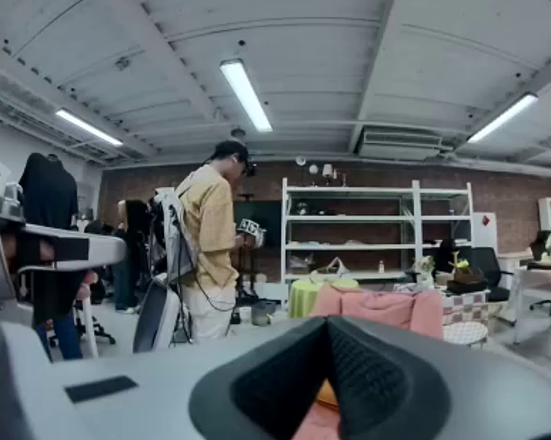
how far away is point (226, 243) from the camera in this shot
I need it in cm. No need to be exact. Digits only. 103
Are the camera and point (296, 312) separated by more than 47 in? Yep.
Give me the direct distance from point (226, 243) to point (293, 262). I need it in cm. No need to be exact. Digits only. 221
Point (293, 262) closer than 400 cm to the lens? Yep.
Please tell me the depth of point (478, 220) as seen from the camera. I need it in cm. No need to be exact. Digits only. 248
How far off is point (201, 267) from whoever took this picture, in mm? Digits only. 1045
